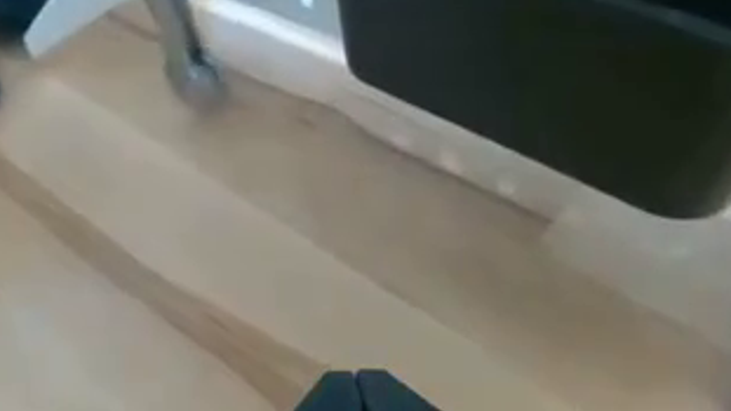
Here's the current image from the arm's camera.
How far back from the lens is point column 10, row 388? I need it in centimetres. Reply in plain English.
The camera sees point column 10, row 388 at a depth of 24.0 centimetres.
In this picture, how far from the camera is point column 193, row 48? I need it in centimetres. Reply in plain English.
In camera coordinates, point column 193, row 48 has a depth of 31.3 centimetres.
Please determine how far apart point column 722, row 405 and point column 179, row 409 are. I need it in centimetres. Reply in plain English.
The straight-line distance between point column 722, row 405 and point column 179, row 409 is 16.0 centimetres.
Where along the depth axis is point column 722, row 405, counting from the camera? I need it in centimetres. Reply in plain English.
The picture puts point column 722, row 405 at a depth of 22.3 centimetres.
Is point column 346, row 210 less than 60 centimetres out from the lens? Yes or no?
yes
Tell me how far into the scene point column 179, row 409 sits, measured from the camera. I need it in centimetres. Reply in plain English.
In camera coordinates, point column 179, row 409 has a depth of 23.2 centimetres.
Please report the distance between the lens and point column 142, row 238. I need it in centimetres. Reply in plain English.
The distance between the camera and point column 142, row 238 comes out to 28.1 centimetres.
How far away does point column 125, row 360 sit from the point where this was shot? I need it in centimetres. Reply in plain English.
Measured from the camera, point column 125, row 360 is 24.5 centimetres away.
